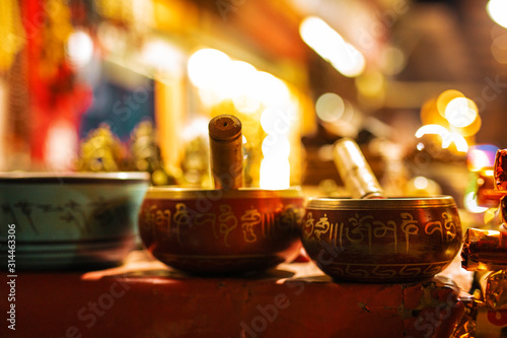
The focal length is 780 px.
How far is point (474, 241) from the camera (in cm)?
52.1
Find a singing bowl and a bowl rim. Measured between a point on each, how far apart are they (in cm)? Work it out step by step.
Singing bowl: pixel (222, 227), depth ≈ 57.5 cm
Bowl rim: pixel (218, 192), depth ≈ 57.9 cm
Offset in the image plane ≈ 2.6 cm
Depth offset = 57.9 - 57.5 = 0.4 cm
Distance = √(offset in the image plane² + depth offset²) = √(2.6² + 0.4²) = 2.6 cm
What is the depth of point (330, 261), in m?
0.552
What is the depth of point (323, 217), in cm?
55.2
